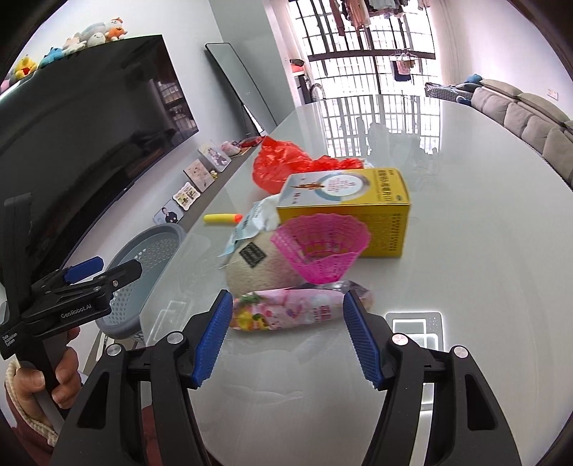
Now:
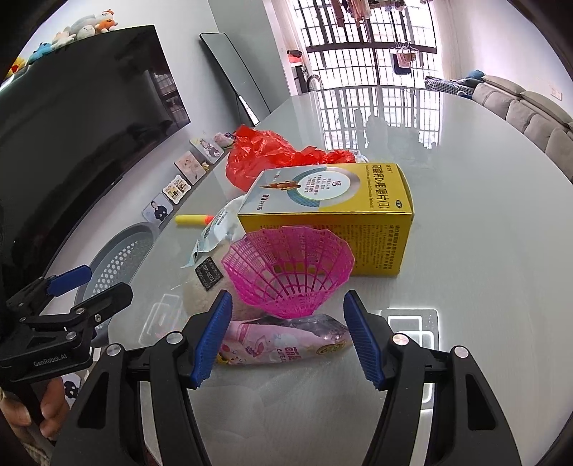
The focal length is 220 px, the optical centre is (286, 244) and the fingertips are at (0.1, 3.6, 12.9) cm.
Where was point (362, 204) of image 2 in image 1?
[371, 198]
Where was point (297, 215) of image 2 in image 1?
[324, 207]
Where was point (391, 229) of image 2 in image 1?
[394, 216]
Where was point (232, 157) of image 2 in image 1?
[258, 164]
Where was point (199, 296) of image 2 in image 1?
[244, 272]
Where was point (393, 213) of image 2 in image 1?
[395, 204]
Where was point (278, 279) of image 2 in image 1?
[312, 256]
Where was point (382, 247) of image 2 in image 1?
[387, 231]
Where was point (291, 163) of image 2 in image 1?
[309, 169]
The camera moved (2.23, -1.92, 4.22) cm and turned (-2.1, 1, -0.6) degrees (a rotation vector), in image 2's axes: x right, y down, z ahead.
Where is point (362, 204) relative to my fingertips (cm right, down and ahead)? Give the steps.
In image 1: (371, 198)
Lens distortion: too large to triangulate
Estimated depth ~ 12.8 cm
Right of the camera ~ 4.6 cm
Down from the camera ~ -2.5 cm
Offset = (right, down, depth) - fingertips = (4.6, -2.5, 12.8) - (0.1, 3.6, 12.9) = (4.5, -6.1, -0.1) cm
Between the fingers? no
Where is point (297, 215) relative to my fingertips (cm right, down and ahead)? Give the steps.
In image 1: (324, 207)
Lens distortion: small
Corrected for the turn = (324, 207) rotated by (2.1, -1, 0.6) degrees = (321, 199)
Disparity in x = 321 - 297 = 24 px
Pixels from centre = 321 - 286 = 35 px
Depth = (focal length * move right - pixels from centre * move ahead) / disparity = (220 * 2.23 - 35 * 4.22) / 24 = (490.6 - 147.7) / 24 = 342.9 / 24 = 14.3 cm
Right of the camera = (x - centre x) * depth / focal length = (297 - 286) * 14.3 / 220 = 0.7 cm
Down from the camera = (y - centre y) * depth / focal length = (215 - 244) * 14.3 / 220 = -1.9 cm
Offset = (right, down, depth) - fingertips = (0.7, -1.9, 14.3) - (0.1, 3.6, 12.9) = (0.6, -5.5, 1.4) cm
Between the fingers? no
